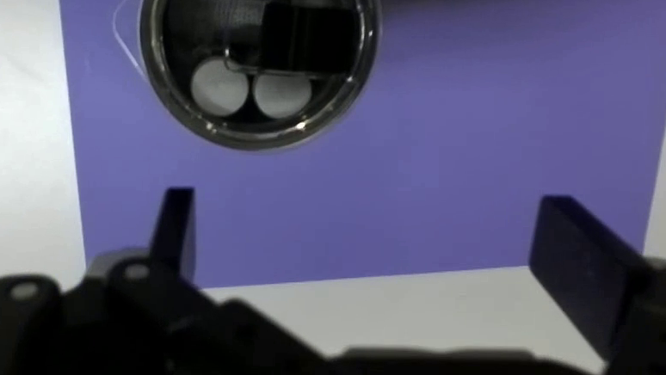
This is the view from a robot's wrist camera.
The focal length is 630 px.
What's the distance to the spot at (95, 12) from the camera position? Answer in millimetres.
about 287 millimetres

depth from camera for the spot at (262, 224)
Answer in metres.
about 0.348 metres

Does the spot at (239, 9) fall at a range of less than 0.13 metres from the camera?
no

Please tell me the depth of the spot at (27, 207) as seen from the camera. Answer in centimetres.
about 31.4 centimetres

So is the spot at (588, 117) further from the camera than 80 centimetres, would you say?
no

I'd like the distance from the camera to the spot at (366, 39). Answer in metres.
about 0.225 metres

